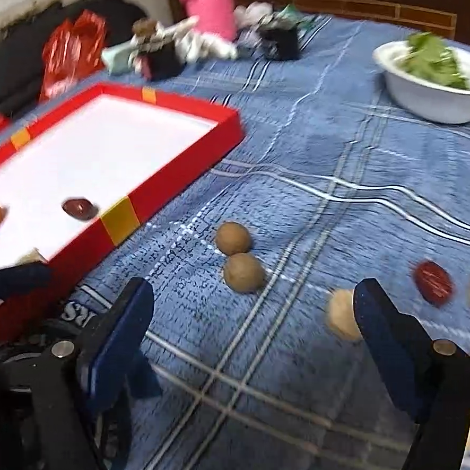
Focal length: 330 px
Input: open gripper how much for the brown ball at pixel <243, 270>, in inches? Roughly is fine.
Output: About 1 inch.
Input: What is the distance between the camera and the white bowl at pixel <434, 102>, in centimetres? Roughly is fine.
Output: It's 27 centimetres away.
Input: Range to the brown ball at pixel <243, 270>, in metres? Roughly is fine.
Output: Close to 0.17 metres.
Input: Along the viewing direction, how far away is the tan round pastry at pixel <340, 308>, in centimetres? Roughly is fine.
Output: I'd estimate 16 centimetres.
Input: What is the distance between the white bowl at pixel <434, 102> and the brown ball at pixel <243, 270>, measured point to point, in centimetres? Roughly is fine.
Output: Just about 24 centimetres.
